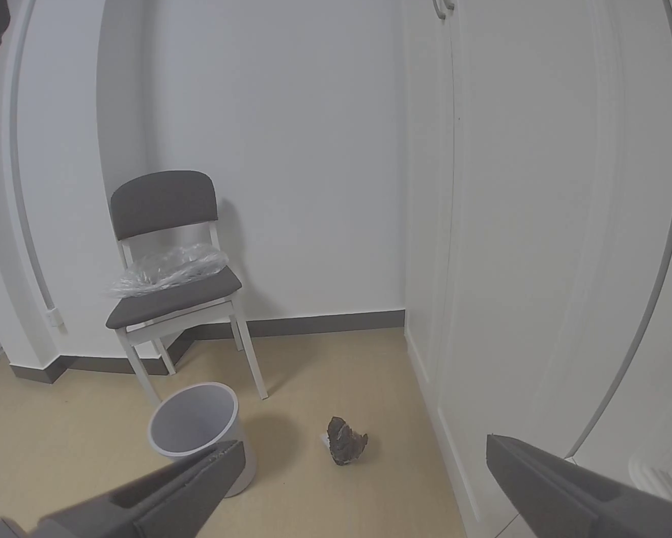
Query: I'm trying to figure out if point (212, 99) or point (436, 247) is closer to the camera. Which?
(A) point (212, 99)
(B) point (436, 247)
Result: B
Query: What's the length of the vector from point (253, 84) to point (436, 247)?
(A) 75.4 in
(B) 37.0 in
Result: B
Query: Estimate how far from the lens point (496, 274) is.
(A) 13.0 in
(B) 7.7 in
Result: A
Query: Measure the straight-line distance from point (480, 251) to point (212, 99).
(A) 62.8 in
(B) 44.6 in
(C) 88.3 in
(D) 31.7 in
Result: B
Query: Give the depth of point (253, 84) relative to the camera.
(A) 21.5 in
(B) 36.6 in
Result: B
